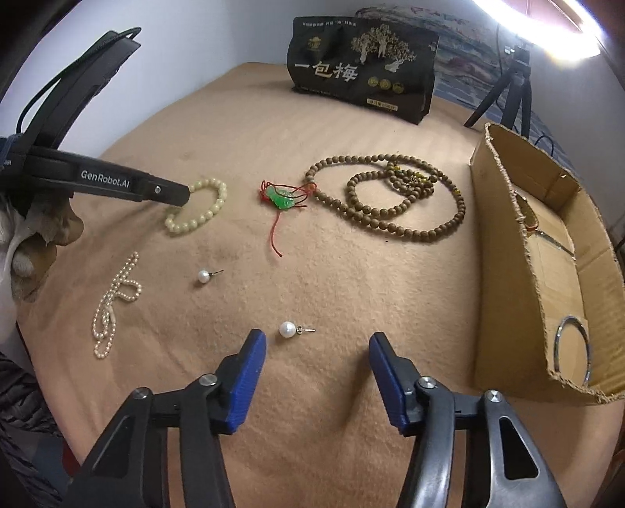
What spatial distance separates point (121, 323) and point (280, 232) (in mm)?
142

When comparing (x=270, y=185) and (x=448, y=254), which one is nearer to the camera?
(x=448, y=254)

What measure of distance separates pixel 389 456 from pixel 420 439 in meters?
0.067

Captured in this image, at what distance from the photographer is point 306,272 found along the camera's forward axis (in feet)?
0.494

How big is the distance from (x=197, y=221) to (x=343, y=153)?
15.2 centimetres

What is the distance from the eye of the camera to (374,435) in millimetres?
102

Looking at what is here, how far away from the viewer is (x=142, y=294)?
14.6cm

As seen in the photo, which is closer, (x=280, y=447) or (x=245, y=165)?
(x=280, y=447)

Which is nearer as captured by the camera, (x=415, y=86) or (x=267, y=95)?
(x=415, y=86)

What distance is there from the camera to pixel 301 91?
0.327 m

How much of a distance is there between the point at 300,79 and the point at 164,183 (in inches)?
12.28

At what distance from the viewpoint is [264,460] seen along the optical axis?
0.096m

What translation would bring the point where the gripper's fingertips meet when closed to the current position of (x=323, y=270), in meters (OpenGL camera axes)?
(0.004, 0.037, -0.022)

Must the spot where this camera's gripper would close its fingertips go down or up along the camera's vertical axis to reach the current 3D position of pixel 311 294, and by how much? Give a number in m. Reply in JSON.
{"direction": "up", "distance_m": 0.023}

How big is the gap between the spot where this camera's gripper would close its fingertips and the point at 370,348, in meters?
0.030

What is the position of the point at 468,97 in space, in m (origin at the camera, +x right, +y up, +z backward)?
(0.463, 0.524, -0.465)

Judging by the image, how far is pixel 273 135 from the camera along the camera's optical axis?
0.241 m

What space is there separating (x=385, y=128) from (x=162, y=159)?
28.2 centimetres

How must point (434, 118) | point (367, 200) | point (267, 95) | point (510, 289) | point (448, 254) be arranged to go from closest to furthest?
1. point (510, 289)
2. point (448, 254)
3. point (367, 200)
4. point (434, 118)
5. point (267, 95)

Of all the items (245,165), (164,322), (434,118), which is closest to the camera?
(164,322)

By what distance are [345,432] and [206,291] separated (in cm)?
11.9

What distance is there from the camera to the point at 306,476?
0.300ft

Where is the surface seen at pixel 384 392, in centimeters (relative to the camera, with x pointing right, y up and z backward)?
(2.9, -5.0, -8.7)

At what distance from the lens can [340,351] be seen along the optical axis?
0.126 m

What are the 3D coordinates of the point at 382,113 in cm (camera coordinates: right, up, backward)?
(9.7, 22.6, -28.1)

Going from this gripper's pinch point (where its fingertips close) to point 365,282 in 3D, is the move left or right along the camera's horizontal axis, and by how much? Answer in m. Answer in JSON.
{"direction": "right", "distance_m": 0.030}

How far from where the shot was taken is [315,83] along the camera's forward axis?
0.985ft
